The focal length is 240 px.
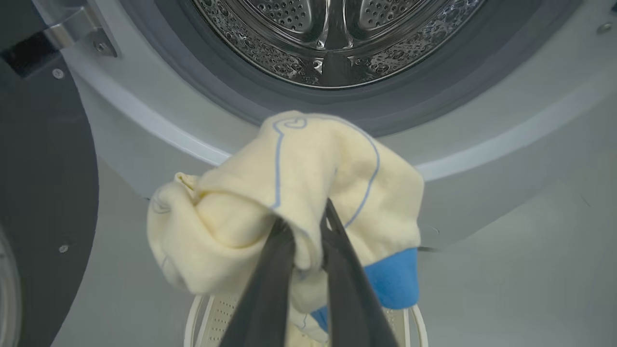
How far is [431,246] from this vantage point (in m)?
0.51

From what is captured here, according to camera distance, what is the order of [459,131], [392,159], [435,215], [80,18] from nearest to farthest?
[392,159] < [80,18] < [459,131] < [435,215]

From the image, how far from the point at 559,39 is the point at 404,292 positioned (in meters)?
0.21

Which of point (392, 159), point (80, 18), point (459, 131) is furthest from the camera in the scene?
point (459, 131)

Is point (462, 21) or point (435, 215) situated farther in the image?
point (435, 215)

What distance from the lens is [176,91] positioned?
227 millimetres

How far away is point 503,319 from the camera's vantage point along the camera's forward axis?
43.7cm

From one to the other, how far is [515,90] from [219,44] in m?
0.29

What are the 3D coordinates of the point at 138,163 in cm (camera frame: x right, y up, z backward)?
(-22.5, 0.5, -30.9)

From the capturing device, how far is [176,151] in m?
0.28

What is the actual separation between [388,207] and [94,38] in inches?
10.09

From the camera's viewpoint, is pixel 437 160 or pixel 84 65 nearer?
pixel 84 65

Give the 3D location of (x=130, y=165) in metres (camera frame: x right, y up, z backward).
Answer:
(-0.241, 0.002, -0.314)

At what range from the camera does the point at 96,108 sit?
22.7 cm

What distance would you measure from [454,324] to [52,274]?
0.59 meters

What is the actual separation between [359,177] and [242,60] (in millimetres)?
230

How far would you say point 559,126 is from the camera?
0.20 metres

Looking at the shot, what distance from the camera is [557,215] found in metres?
0.57

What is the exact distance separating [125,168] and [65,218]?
0.15 m

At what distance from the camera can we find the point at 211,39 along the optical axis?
9.62 inches

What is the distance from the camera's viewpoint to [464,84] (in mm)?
199

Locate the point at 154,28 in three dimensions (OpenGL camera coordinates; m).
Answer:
(-0.118, 0.107, -0.176)

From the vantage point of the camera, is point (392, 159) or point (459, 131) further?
point (459, 131)
